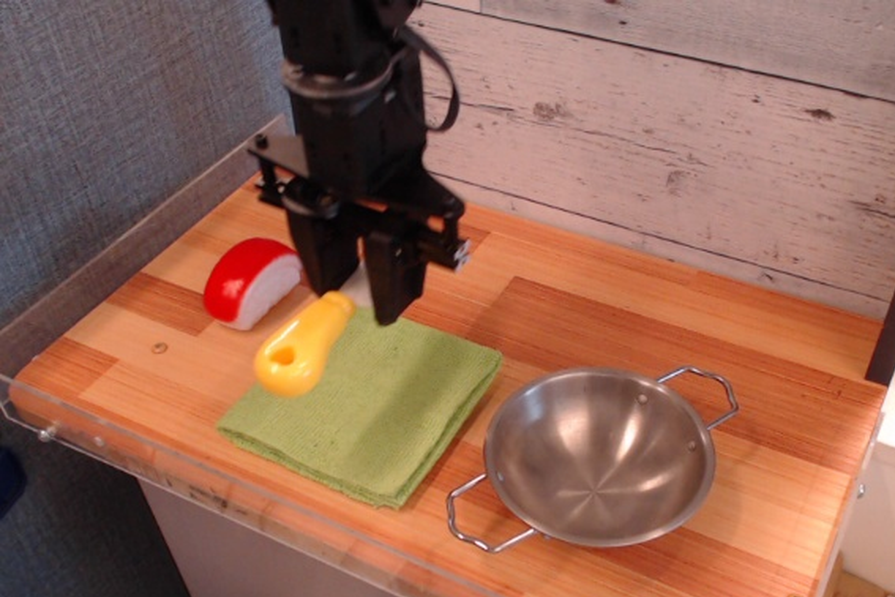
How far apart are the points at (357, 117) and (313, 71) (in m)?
0.022
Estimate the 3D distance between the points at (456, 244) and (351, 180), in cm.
4.6
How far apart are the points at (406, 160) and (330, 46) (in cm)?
6.2
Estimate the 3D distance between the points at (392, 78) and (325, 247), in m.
0.081
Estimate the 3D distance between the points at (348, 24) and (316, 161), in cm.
6.1
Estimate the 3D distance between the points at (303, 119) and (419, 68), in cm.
4.9
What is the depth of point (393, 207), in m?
0.377
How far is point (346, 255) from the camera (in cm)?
42.0
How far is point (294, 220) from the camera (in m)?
0.393
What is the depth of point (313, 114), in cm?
35.2
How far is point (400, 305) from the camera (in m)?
0.399
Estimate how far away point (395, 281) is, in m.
0.386
